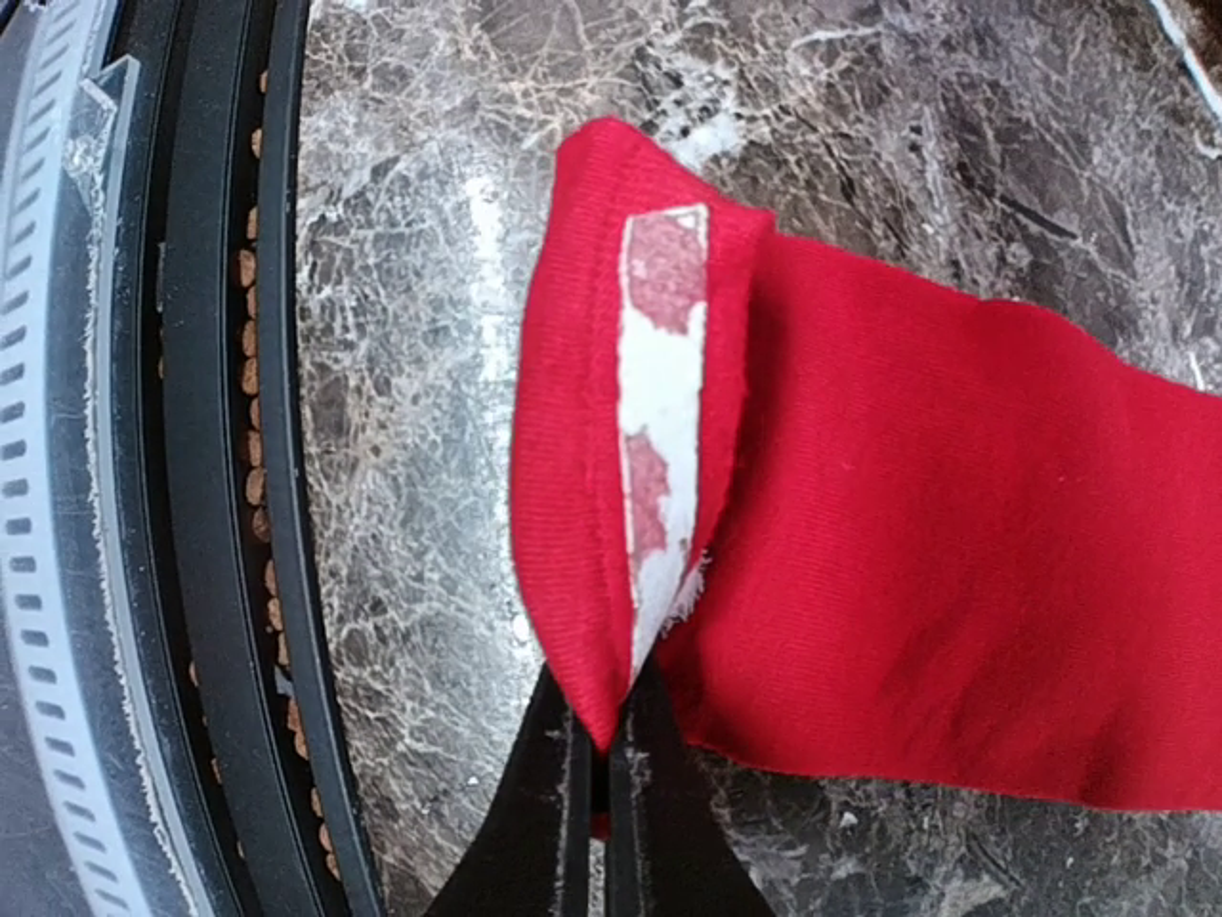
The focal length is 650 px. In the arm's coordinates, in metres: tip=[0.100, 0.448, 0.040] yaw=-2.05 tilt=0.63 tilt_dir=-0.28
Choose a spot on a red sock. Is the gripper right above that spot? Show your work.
Red sock: at (957, 526)
Where the gripper would land: (626, 637)
Error right in the picture ≈ 0.052 m
Error up in the picture ≈ 0.020 m
Picture right, in the arm's axes = (cos(yaw), sin(yaw)) = (cos(-2.05), sin(-2.05)) = (-0.461, -0.887)
Picture up, in the arm's axes = (-sin(yaw), cos(yaw)) = (0.887, -0.461)
Move = error right × picture right + error up × picture up = 0.052 × (-0.461, -0.887) + 0.020 × (0.887, -0.461) = (-0.006, -0.055) m
Goal = tip + move = (0.100, 0.448) + (-0.006, -0.055) = (0.094, 0.393) m
Distance to move = √((-0.006)² + (-0.055)²) = 0.055 m
Lined up (within 0.02 m)? 0.055 ≥ 0.02, so no
